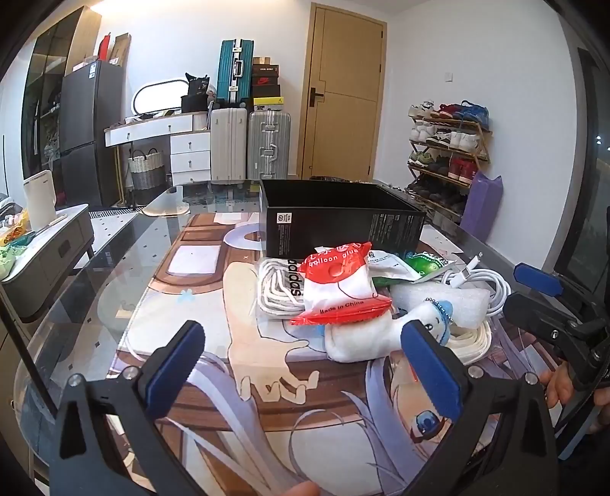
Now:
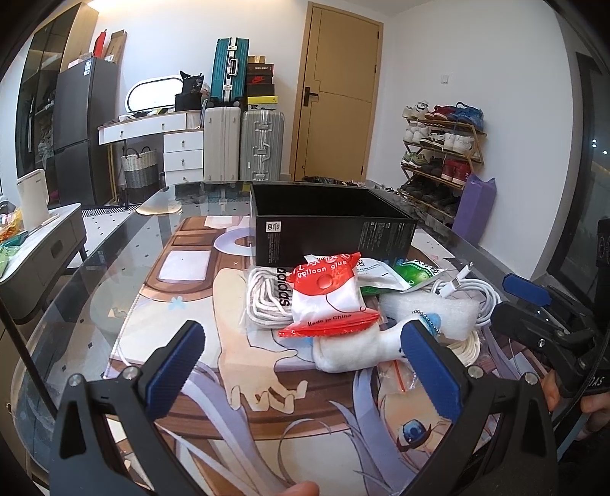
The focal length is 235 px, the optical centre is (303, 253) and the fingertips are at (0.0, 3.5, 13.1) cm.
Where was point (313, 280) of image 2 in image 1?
[325, 268]
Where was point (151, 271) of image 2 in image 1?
[161, 265]
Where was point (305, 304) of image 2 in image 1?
[317, 292]
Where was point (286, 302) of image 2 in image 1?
[297, 292]
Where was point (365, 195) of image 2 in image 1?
[373, 190]
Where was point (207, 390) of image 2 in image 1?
[216, 381]
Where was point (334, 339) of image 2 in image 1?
[346, 327]
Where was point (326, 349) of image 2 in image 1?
[338, 338]
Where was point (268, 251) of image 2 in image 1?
[279, 242]
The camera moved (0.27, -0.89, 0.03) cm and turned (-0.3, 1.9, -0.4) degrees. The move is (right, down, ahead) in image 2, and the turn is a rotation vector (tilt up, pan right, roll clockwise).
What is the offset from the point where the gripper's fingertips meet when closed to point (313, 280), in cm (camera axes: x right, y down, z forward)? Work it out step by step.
Match in image 1: (325, 268)
Lens distortion: small
With the camera's turn undone = (325, 268) rotated by (0.3, -1.9, 0.4) degrees = (317, 267)
Disparity in y = 267 - 280 = -13 px
Pixels from centre = 267 - 253 = 14 px
Depth = (focal length * move down - pixels from centre * move ahead) / disparity = (235 * (-0.89) - 14 * 0.03) / (-13) = (-209.15 - 0.42) / (-13) = -209.57 / (-13) = 16.1 cm
Right of the camera = (x - centre x) * depth / focal length = (313 - 303) * 16.1 / 235 = 0.7 cm
Down from the camera = (y - centre y) * depth / focal length = (280 - 253) * 16.1 / 235 = 1.8 cm
From the fingertips = (right, down, depth) - fingertips = (0.7, 1.8, 16.1) - (0.0, 3.5, 13.1) = (0.7, -1.7, 3.0) cm
Would closing now pinch that exact spot? no
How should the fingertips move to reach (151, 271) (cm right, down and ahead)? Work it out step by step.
Match in image 1: (161, 265)
Lens distortion: too large to triangulate
Estimated depth: about 22.4 cm
Right of the camera: about -17.2 cm
Down from the camera: about 2.0 cm
From the fingertips = (right, down, depth) - fingertips = (-17.2, 2.0, 22.4) - (0.0, 3.5, 13.1) = (-17.2, -1.5, 9.3) cm
Would closing now pinch that exact spot? no
